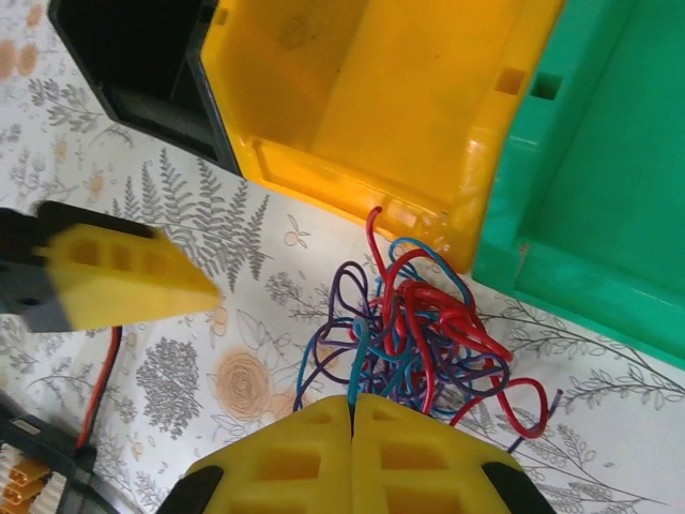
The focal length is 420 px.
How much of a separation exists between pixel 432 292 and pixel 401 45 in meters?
0.128

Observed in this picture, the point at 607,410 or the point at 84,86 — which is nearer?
the point at 607,410

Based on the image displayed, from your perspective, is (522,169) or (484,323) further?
(484,323)

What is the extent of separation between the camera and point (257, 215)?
0.804 ft

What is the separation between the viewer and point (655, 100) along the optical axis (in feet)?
0.527

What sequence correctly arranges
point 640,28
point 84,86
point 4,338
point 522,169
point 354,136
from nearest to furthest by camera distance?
point 522,169 < point 640,28 < point 354,136 < point 84,86 < point 4,338

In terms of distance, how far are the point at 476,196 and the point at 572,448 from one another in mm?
116

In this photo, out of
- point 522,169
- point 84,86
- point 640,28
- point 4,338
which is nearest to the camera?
point 522,169

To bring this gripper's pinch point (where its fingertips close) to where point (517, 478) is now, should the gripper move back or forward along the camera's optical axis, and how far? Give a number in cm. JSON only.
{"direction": "back", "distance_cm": 3.4}

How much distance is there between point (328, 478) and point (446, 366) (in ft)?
0.384

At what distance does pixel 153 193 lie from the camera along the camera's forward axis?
28.5 centimetres

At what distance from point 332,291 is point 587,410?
0.125 m

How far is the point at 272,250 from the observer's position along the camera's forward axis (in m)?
0.239

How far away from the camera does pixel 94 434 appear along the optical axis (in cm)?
29.6

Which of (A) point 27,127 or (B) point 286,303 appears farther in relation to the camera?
(A) point 27,127

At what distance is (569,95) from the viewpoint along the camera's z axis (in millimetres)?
109

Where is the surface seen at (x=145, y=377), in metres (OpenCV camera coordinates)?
(-0.134, 0.081, 0.277)

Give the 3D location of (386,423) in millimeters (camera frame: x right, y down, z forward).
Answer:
(8, 30, 76)

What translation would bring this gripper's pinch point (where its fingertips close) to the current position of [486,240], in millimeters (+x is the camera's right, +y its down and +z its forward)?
(46, -41, 47)

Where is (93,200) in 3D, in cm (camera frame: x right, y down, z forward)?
(-19.0, -4.2, 31.3)

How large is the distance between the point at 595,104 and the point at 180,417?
0.917ft

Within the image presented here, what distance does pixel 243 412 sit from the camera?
0.241 meters

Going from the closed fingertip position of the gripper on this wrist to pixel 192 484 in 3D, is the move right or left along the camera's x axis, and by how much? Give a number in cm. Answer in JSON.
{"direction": "left", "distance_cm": 2.3}

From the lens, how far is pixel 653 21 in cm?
16.2

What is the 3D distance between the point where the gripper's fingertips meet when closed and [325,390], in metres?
0.131

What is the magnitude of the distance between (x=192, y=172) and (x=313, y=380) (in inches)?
6.04

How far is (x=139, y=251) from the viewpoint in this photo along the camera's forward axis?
0.159 m
